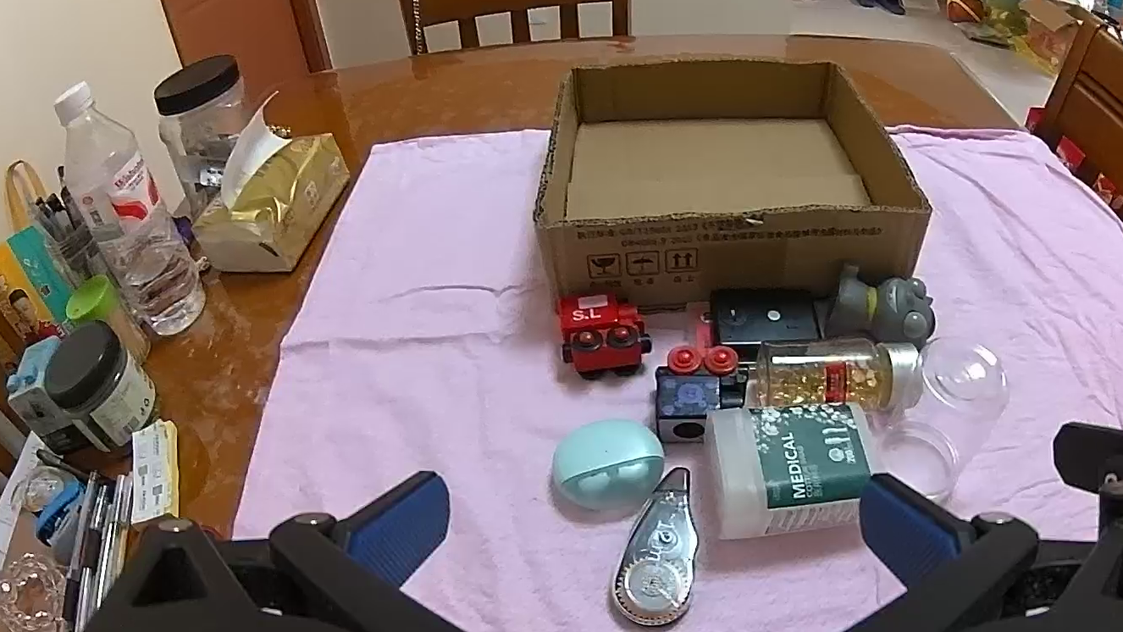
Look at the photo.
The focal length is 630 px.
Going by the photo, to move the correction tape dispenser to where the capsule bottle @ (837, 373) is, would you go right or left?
right
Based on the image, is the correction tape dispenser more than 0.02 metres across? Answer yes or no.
Yes
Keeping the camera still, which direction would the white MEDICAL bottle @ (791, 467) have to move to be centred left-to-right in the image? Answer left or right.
left
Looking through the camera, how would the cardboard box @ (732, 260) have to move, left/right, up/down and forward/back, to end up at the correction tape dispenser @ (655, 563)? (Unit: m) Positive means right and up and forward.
-0.047, -0.157, -0.094
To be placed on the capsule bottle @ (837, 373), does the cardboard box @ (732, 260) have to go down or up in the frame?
down
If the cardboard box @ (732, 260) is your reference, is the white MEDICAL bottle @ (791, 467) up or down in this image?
down
